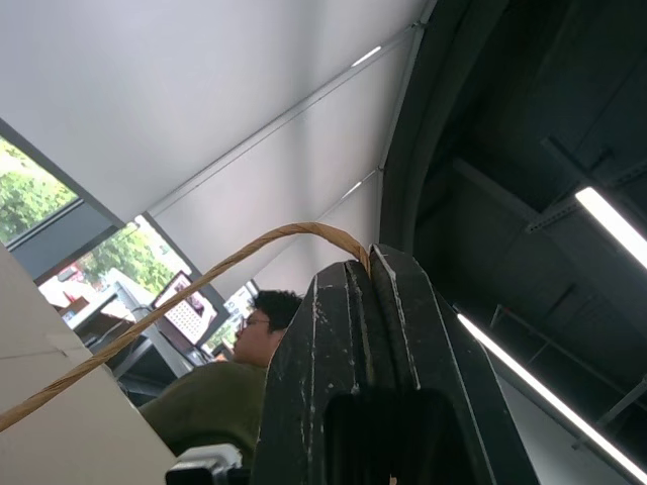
1. 70 in: is the spot at (204, 425) farther than that from the camera? Yes or no?
No
2. dist the spot at (204, 425) to the spot at (486, 363), in inches? Just the number.
36.5
3. In this photo, does the spot at (450, 343) lie less than 2 in from the point the shot was taken from? Yes or no?
No
